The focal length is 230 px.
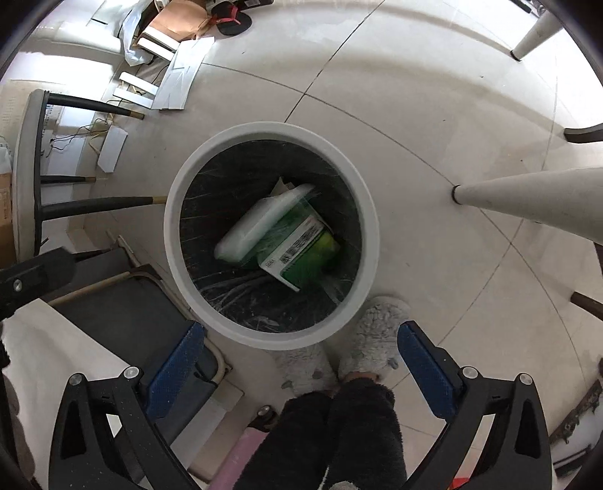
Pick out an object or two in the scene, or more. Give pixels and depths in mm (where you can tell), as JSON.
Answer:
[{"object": "green box", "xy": [301, 250]}, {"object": "grey mat", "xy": [124, 323], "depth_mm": 475}]

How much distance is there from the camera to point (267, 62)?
0.45 meters

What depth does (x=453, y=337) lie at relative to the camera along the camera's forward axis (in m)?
0.48

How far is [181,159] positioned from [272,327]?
0.55 meters

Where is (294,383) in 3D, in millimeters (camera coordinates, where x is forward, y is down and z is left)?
(508, 307, 12)

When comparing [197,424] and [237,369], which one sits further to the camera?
[237,369]

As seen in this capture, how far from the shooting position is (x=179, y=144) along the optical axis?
55.6 centimetres

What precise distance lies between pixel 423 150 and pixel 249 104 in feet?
1.42

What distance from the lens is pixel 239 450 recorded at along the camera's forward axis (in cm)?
39.1

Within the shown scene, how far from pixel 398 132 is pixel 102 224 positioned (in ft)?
3.55

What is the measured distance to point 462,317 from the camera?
1.532ft

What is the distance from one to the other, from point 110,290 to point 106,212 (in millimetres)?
397

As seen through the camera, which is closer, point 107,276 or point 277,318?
point 277,318

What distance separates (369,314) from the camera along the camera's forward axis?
1.589 ft

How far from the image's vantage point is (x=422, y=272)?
0.48 meters

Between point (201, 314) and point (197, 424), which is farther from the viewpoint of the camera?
point (197, 424)

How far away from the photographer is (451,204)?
1.416 feet

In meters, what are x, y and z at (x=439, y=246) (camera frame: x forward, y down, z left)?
(0.456, -0.023, -0.313)
